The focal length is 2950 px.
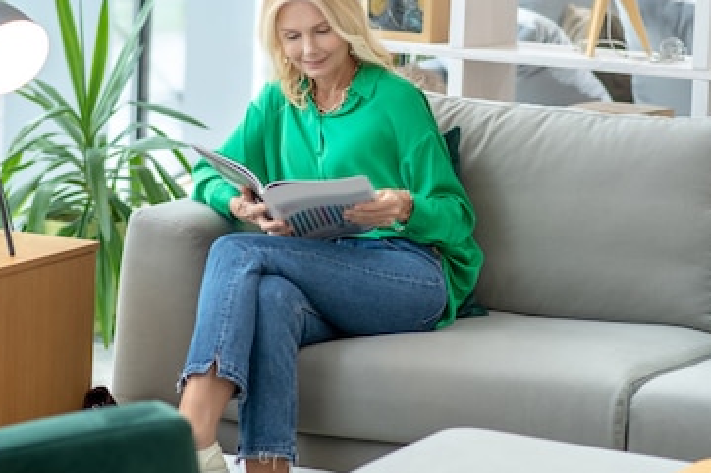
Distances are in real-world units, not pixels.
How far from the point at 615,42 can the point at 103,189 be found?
146cm

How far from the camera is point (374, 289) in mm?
5686

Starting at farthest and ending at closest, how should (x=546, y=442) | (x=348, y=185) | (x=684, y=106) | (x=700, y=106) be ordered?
1. (x=684, y=106)
2. (x=700, y=106)
3. (x=348, y=185)
4. (x=546, y=442)

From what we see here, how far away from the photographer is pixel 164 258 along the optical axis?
582 centimetres

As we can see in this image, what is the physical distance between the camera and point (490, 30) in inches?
286

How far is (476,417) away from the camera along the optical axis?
5.36 meters

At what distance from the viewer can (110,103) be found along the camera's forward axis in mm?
8017

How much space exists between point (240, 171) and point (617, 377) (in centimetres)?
84

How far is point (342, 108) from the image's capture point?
5969 millimetres

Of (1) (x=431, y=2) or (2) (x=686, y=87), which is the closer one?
(1) (x=431, y=2)

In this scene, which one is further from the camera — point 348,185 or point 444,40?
point 444,40

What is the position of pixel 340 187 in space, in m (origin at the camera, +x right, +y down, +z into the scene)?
(-0.03, -0.09, 5.47)

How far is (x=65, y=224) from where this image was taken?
312 inches

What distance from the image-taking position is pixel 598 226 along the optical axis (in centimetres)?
597

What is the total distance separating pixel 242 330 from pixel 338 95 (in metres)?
0.74

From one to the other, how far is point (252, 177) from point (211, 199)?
1.19 feet

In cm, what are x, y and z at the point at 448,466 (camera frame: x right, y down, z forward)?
(14, 34, 441)

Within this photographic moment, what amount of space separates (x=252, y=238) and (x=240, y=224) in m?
0.32

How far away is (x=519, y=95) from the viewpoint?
28.5 feet

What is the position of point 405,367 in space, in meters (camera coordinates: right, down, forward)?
(0.09, 0.24, 5.46)

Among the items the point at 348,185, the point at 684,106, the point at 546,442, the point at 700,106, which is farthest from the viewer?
the point at 684,106

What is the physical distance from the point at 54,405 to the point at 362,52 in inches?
37.8

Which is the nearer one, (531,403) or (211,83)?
(531,403)
